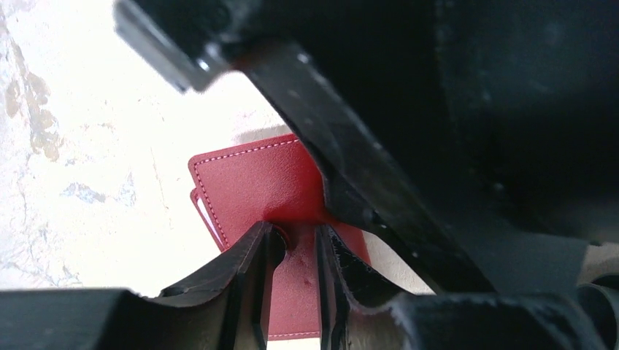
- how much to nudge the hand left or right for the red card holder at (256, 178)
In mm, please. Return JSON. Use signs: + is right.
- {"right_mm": -19}
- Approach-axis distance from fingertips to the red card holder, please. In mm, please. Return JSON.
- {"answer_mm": 17}
